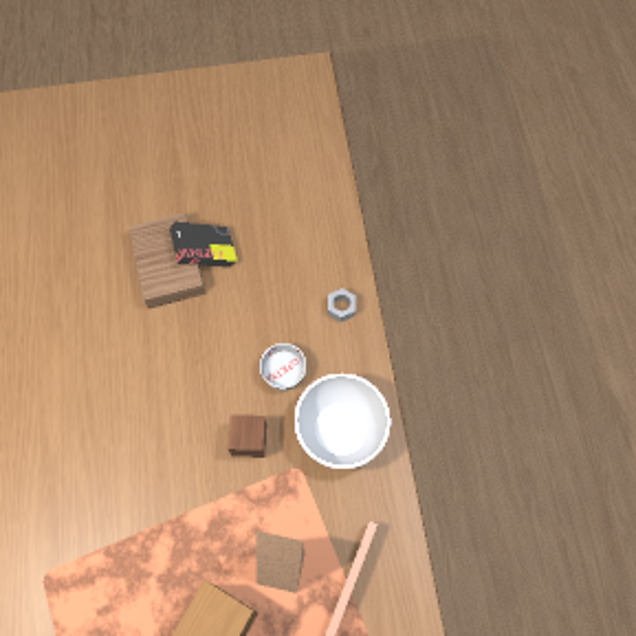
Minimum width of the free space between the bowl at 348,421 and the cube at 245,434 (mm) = 32
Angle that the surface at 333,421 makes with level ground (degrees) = 1
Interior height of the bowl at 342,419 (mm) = 40
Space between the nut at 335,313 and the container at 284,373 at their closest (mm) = 60
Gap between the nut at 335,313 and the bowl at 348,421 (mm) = 77
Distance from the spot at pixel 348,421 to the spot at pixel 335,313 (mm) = 123
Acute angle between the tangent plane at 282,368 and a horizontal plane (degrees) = 0
